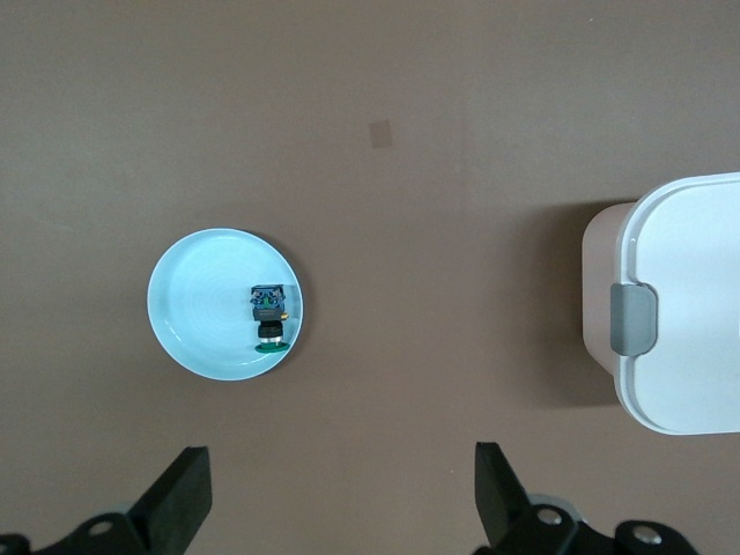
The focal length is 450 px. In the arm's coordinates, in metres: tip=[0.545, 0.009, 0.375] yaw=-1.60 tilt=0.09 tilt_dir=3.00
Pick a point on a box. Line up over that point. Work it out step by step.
Box: at (683, 300)
Spot straight below the gripper: (368, 278)
Gap right in the picture ≈ 0.276 m
Gap up in the picture ≈ 0.003 m
Picture right, in the arm's axes = (cos(yaw), sin(yaw)) = (cos(-1.60), sin(-1.60)) = (-0.029, -1.000)
Picture up, in the arm's axes = (-sin(yaw), cos(yaw)) = (1.000, -0.029)
Move = gap right * picture right + gap up * picture up = 0.276 * (-0.029, -1.000) + 0.003 * (1.000, -0.029) = (-0.005, -0.276) m
Goal = tip + move = (0.545, 0.009) + (-0.005, -0.276) = (0.540, -0.267) m
Distance to move = sqrt((-0.005)^2 + (-0.276)^2) = 0.276 m
Lined up before the move (within 0.02 m)? 0.276 >= 0.02, so no
